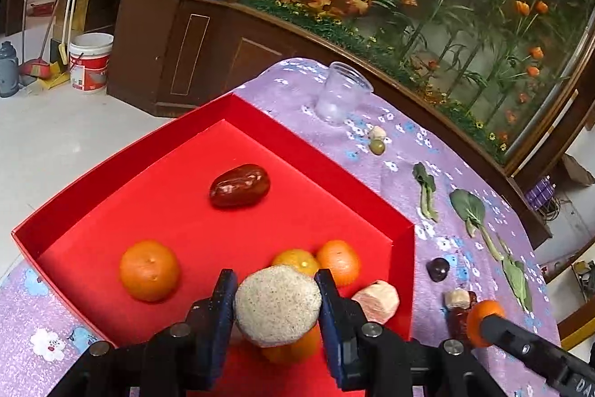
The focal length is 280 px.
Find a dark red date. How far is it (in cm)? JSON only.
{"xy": [245, 184], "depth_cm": 19.7}
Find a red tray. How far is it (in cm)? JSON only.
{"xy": [150, 191], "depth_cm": 18.6}
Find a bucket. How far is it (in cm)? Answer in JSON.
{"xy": [91, 49], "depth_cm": 115.2}
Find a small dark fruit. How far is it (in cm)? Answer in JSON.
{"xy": [437, 267], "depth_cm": 26.6}
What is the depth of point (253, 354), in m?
0.15
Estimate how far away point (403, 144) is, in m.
0.52
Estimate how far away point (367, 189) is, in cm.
26.3
